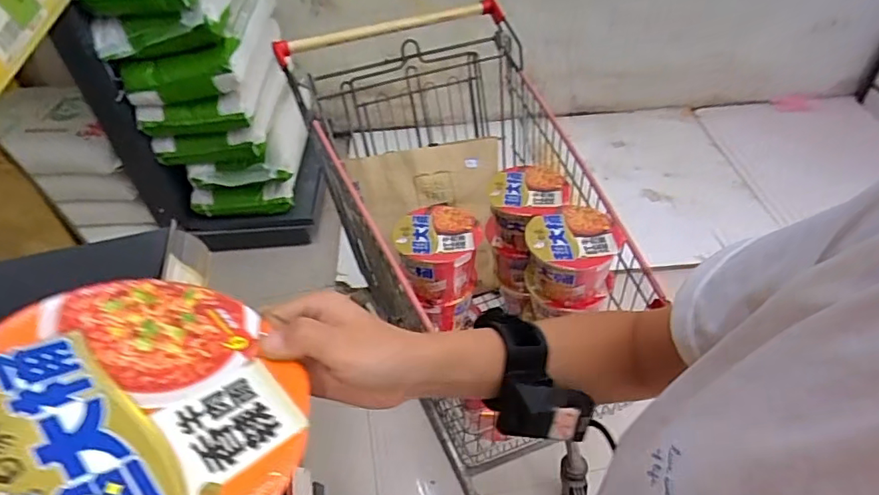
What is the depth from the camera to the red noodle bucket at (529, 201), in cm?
97.5
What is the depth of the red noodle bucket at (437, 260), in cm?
92.7
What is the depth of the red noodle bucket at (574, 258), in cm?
89.0
